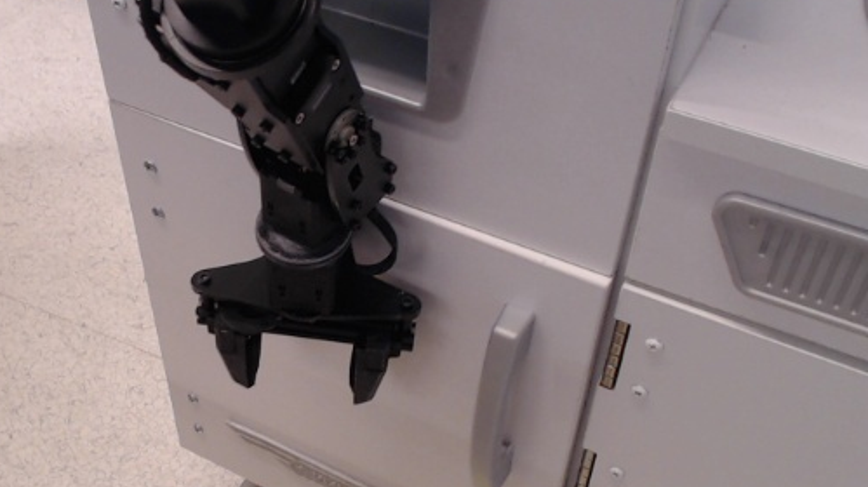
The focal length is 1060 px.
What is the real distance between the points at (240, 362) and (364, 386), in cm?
6.0
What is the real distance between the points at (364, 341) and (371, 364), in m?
0.012
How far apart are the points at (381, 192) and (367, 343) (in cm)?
7.9
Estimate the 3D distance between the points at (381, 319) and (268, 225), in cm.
7.2
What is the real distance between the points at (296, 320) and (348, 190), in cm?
9.0
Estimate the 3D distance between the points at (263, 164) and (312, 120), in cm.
7.0
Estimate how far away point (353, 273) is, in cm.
48.3
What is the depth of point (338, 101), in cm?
36.6
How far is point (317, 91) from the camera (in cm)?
35.3
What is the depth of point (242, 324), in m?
0.487
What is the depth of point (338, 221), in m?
0.426
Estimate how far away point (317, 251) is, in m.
0.428
